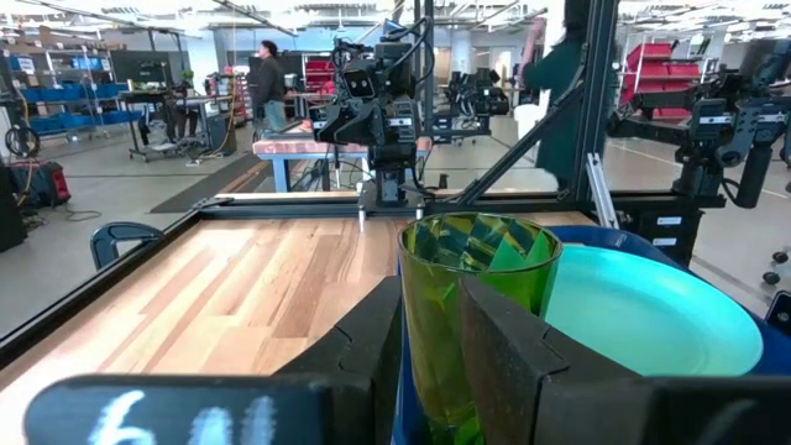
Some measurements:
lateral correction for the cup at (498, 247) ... Right
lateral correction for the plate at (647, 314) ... Right
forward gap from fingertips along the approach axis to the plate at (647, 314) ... 26.9cm
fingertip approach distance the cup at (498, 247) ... 13.4cm
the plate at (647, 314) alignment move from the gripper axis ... 25.4cm to the right and 17.7cm down
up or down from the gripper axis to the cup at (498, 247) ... Down
